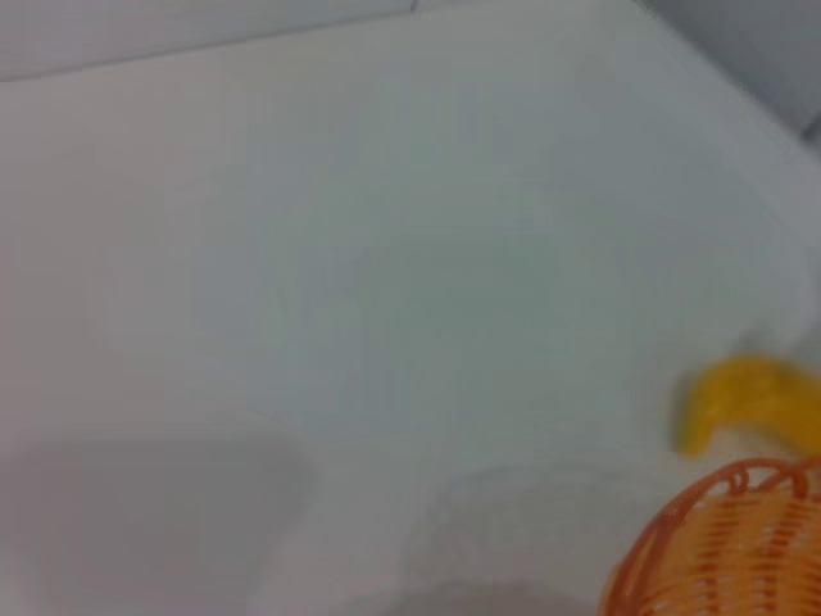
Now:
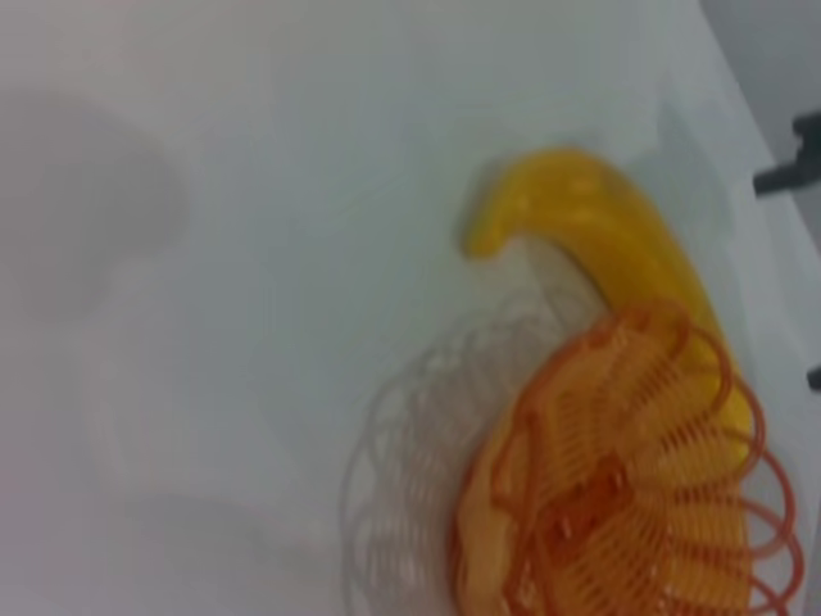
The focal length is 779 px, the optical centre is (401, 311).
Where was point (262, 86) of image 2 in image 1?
[522, 382]
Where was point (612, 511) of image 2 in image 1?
out of view
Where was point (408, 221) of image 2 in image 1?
[636, 439]
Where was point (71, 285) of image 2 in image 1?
[465, 534]
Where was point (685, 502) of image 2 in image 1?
out of view
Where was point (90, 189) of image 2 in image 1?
[458, 476]
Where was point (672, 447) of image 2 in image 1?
out of view
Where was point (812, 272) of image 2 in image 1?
out of view
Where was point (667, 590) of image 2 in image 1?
out of view
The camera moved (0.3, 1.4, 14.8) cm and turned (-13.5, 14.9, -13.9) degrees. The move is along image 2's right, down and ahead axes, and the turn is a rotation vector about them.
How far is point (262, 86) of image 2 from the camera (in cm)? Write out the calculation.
Match in image 1: (522, 382)
Lens distortion: small
Corrected for the turn = (522, 382) rotated by (13.5, -14.9, 13.9) degrees = (321, 201)
Shift in y = 201 - 86 = 115 px
Pixels from centre = 201 - 311 = -110 px
Depth = (focal length · move down - pixels from centre · move ahead) / shift = (779 · 1.4 - (-110) · 14.8) / 115 = (1090.6 - (-1628)) / 115 = 2718.6 / 115 = 23.6 cm
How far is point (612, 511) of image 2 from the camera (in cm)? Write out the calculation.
Match in image 1: out of view, so can't triangulate
Depth by eye ≈ 28.2 cm
